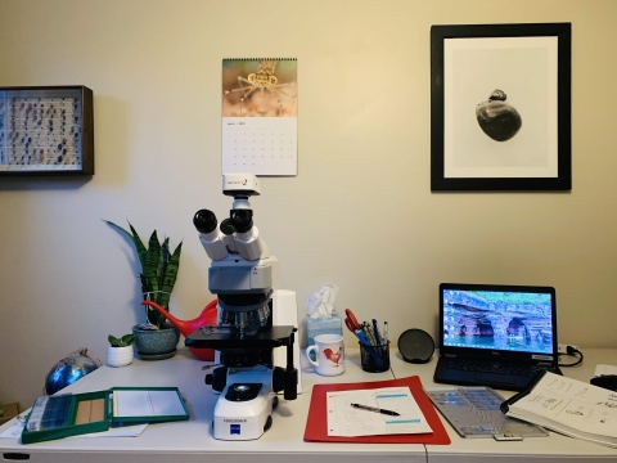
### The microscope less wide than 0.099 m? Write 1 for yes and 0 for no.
0

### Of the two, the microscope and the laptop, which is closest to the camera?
The microscope, I think.

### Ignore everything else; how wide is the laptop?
It measures about 0.33 m.

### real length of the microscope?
around 0.57 m

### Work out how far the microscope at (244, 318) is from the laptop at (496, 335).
Looks like 0.75 m.

